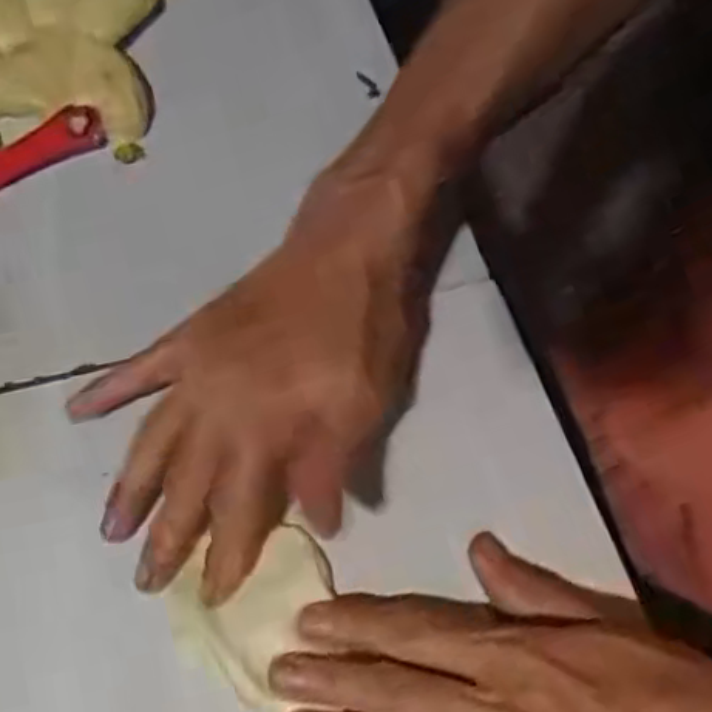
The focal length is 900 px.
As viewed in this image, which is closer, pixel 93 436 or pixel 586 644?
pixel 586 644

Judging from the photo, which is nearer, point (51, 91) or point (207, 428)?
point (207, 428)

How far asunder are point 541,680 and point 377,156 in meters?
0.21

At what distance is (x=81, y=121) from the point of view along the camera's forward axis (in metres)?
0.47

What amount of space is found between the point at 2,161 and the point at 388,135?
0.701 ft

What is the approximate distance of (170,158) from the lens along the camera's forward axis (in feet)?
1.55

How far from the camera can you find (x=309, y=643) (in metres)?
0.35

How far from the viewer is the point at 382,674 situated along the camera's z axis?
0.34m

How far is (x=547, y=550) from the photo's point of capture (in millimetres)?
450

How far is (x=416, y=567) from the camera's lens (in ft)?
1.49

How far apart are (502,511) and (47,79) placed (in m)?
0.33

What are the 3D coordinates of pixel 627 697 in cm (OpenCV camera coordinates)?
(8.7, 11.2, 31.2)

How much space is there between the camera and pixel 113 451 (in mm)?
393

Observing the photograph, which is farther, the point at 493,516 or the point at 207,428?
the point at 493,516

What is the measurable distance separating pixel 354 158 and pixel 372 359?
9.1 cm

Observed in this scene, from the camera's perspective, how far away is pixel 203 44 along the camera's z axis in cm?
51.0

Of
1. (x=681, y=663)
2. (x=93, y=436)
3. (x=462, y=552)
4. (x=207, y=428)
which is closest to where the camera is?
(x=681, y=663)

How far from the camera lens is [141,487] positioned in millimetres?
365

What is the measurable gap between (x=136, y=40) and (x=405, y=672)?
367 millimetres

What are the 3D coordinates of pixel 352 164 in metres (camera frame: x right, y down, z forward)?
(-0.003, -0.080, 0.380)

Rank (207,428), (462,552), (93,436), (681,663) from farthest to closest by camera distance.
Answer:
(462,552)
(93,436)
(207,428)
(681,663)

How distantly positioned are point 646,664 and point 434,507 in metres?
0.15

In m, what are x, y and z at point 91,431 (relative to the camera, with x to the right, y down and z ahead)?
(-0.120, 0.034, 0.396)
